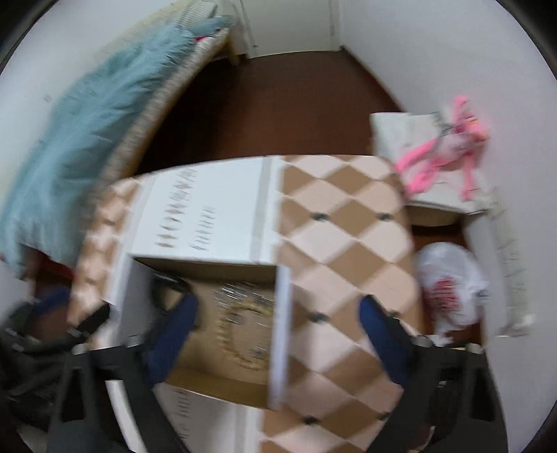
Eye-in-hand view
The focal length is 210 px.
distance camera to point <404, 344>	2.7 in
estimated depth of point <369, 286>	8.4 in
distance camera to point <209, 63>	62.6 in
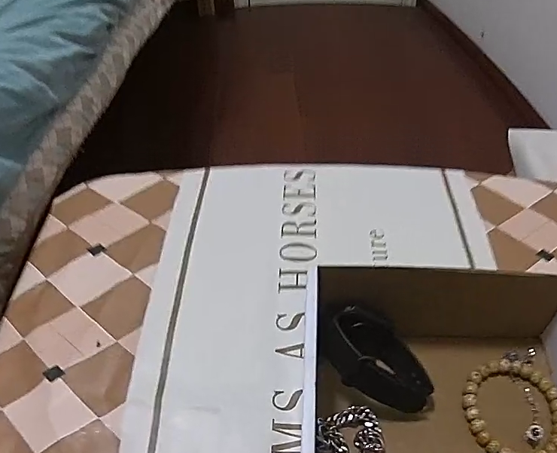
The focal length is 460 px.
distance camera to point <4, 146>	16.8 in
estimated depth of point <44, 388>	11.0 in
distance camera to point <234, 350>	11.7 in
